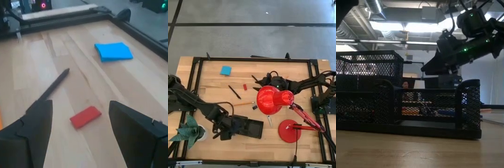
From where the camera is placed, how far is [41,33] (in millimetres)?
467

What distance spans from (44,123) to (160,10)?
10.383ft

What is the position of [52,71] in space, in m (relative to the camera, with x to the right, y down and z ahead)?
(-0.069, -0.028, 0.329)

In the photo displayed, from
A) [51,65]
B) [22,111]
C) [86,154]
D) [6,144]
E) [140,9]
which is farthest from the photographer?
[140,9]

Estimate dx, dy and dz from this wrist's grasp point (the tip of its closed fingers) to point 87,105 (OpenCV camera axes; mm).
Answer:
(6, 18, 152)

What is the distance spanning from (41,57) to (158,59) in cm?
27.3

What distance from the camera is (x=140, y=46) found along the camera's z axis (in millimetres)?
408

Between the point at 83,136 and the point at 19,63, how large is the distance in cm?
23.4

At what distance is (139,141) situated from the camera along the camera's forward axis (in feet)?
0.243

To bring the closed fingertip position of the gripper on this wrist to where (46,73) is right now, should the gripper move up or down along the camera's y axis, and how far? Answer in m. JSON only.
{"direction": "up", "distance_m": 0.042}

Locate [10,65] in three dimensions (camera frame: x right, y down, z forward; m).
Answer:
(-0.173, -0.045, 0.343)

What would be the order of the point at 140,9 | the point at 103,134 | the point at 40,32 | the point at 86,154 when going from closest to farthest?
1. the point at 86,154
2. the point at 103,134
3. the point at 40,32
4. the point at 140,9

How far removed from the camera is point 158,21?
2.514 metres

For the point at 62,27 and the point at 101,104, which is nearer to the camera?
the point at 101,104

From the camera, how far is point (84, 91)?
11.21 inches

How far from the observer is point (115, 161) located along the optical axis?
0.197 meters

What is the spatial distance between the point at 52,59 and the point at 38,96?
0.121m

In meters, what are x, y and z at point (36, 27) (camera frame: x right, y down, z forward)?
(-0.149, -0.177, 0.465)

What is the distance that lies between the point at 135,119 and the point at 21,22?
19.83 inches

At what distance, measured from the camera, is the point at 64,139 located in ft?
0.706

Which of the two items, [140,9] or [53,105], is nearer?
[53,105]

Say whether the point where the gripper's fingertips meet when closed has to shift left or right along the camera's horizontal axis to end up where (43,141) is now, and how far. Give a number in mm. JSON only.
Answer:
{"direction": "left", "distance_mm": 21}

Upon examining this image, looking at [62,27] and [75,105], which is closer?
[75,105]

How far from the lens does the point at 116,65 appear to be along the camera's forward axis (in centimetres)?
34.3

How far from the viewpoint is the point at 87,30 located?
0.481 m

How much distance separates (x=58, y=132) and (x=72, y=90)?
0.291 ft

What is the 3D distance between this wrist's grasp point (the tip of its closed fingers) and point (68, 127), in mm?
131
